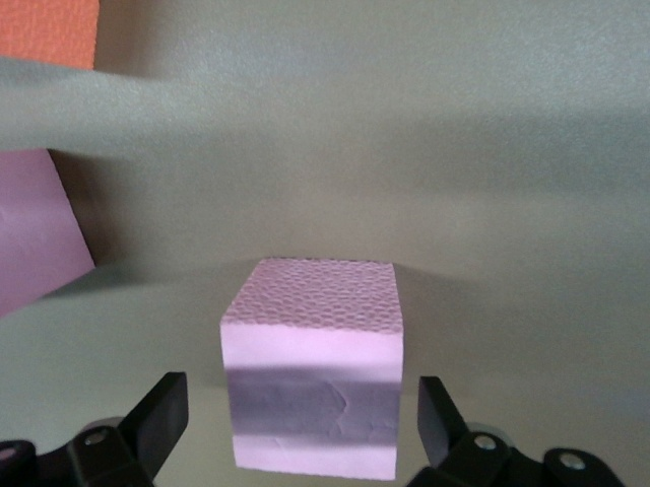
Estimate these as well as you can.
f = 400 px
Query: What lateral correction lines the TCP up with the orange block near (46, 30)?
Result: That's 8.8 cm left.
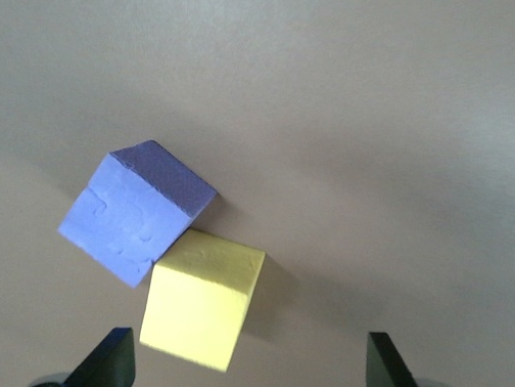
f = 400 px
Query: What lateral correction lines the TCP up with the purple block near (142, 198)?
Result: That's 6.6 cm left.
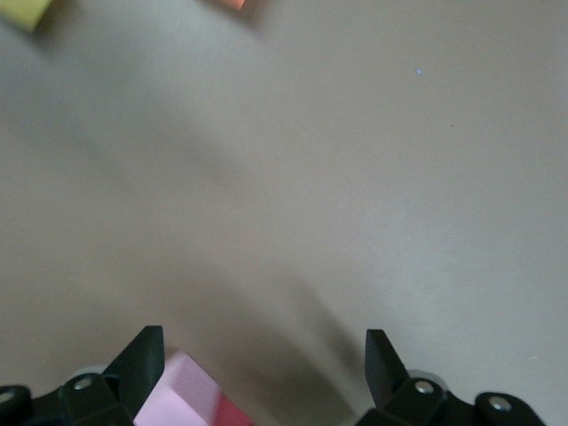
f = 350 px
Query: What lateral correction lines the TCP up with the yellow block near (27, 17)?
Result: That's 22.1 cm left.
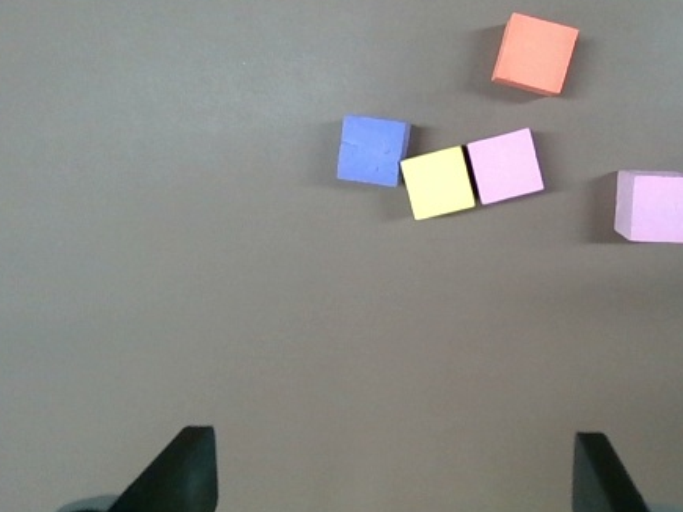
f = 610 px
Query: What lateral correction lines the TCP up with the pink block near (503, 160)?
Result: That's 7.5 cm right.
